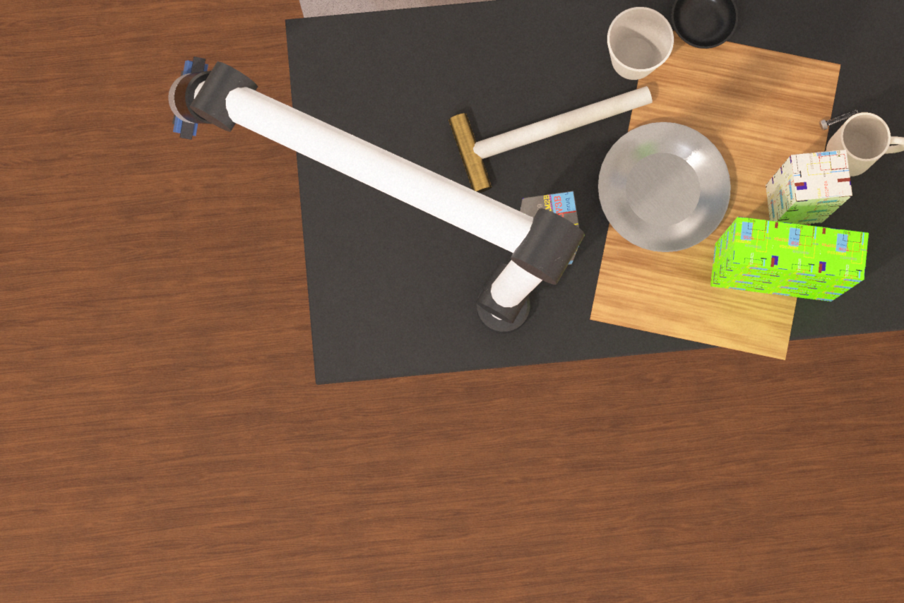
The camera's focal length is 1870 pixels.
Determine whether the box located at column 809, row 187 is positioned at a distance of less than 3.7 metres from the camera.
yep
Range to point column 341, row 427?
around 3.48 metres
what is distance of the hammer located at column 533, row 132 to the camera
around 2.59 metres
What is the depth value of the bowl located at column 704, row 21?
around 2.64 metres
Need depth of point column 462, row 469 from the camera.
around 3.47 metres
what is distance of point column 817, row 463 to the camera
around 3.47 metres
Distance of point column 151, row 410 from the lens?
around 3.49 metres
